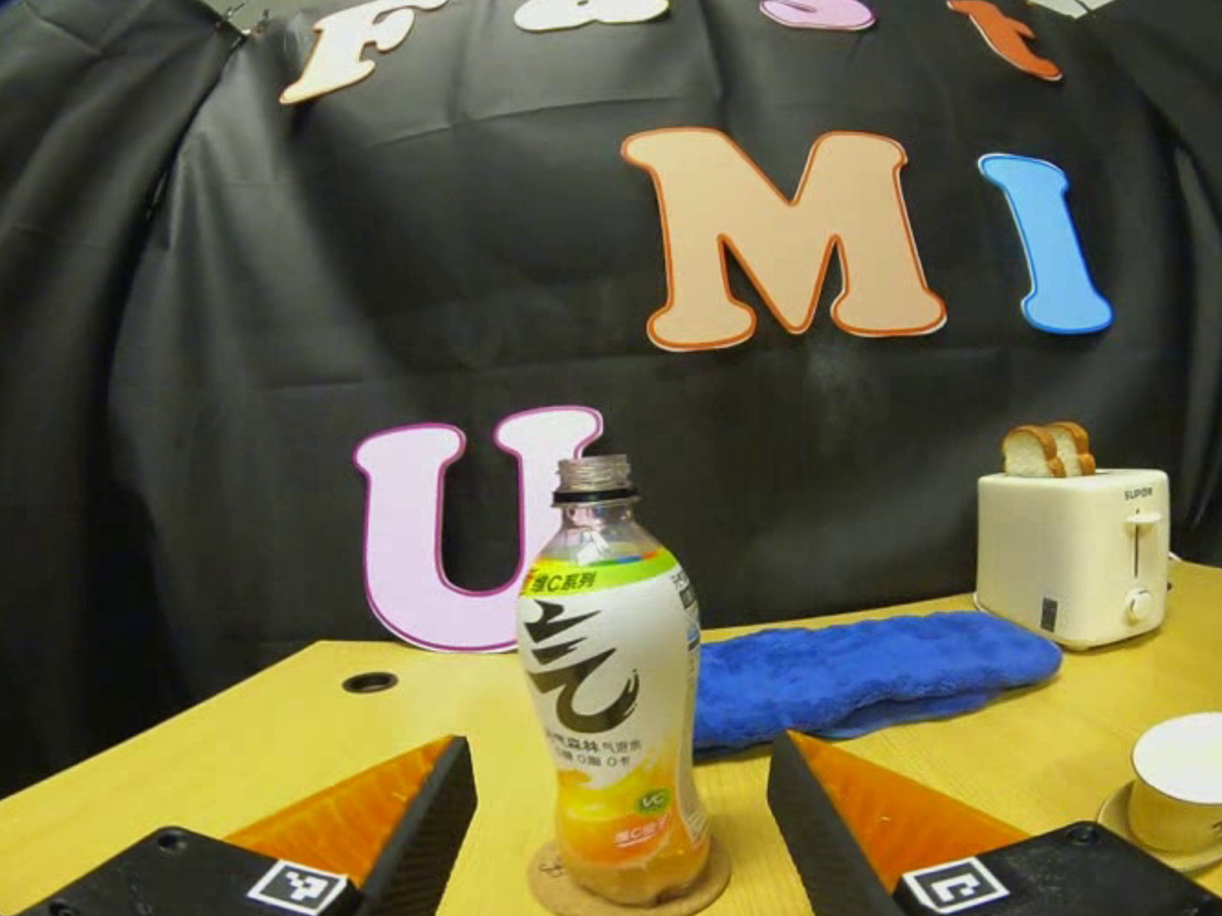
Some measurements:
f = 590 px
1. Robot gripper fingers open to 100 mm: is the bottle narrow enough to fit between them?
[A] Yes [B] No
[A] Yes
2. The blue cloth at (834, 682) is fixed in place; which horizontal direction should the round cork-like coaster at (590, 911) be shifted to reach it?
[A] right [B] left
[A] right
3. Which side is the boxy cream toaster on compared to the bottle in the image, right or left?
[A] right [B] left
[A] right
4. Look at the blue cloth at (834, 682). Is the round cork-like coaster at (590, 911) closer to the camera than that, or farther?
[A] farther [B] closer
[B] closer
